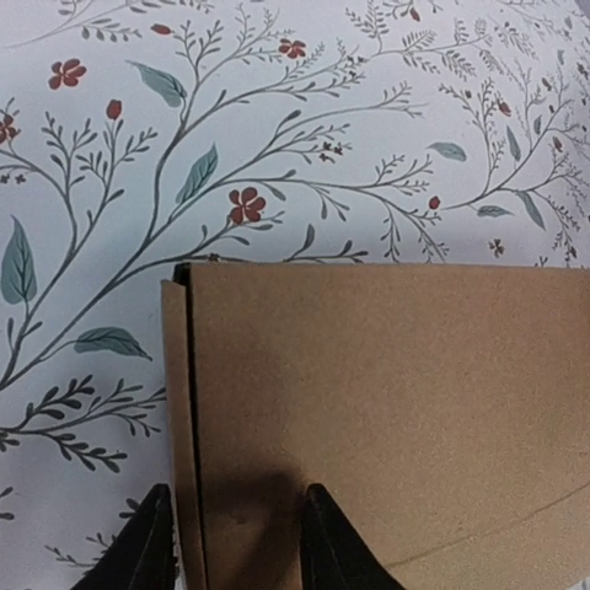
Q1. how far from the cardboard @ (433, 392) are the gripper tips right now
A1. 61 mm

